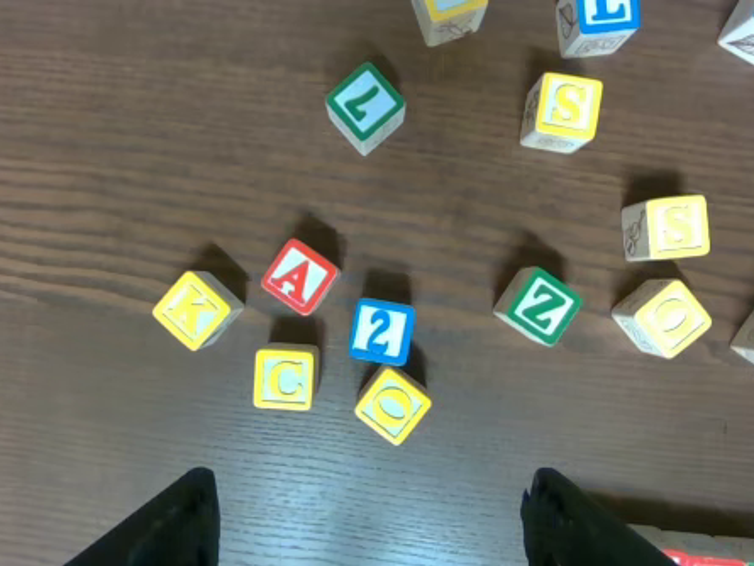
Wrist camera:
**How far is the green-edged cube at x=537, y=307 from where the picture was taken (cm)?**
Around 28 cm.

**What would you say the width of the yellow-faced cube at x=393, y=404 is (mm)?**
That'd be about 32 mm.

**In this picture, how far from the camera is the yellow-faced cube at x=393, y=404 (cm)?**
Approximately 28 cm.

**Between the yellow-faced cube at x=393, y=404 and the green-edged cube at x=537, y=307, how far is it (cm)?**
About 9 cm apart.

